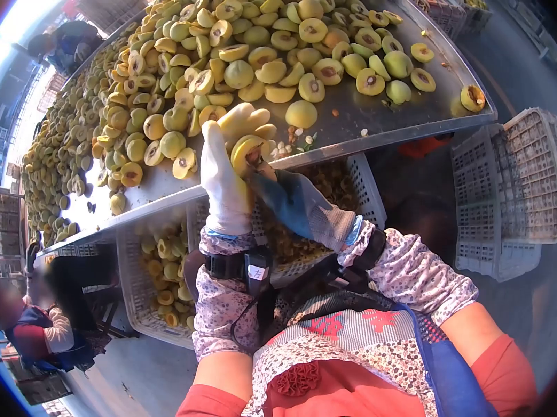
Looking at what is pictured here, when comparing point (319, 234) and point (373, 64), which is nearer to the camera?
point (319, 234)

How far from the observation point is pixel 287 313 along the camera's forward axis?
376 millimetres

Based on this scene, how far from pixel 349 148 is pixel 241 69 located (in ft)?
0.825

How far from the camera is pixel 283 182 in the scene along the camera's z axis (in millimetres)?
270

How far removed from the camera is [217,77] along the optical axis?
0.361 meters

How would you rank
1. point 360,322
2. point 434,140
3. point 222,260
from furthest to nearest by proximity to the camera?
point 434,140, point 222,260, point 360,322

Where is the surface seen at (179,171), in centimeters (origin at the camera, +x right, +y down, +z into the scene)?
(-19.5, -7.2, 38.7)

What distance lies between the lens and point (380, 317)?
21.6 centimetres

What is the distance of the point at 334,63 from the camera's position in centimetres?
34.0

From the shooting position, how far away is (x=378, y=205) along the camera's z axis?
46.2 centimetres

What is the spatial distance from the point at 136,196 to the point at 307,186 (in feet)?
1.413

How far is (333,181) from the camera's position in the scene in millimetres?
636

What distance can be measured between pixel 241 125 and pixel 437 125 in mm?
329

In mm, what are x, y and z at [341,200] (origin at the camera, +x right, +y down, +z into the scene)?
(189, -23, 628)

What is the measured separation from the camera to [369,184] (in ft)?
1.575

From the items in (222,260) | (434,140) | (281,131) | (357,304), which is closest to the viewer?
(222,260)

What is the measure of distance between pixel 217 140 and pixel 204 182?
0.052m

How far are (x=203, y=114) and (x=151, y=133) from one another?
13.9 centimetres

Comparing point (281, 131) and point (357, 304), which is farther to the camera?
point (281, 131)

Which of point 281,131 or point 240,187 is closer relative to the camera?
point 240,187

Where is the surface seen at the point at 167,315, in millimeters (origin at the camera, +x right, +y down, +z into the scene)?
(-389, 381, 613)

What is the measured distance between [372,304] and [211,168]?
1.085 feet

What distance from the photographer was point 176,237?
2.006 ft
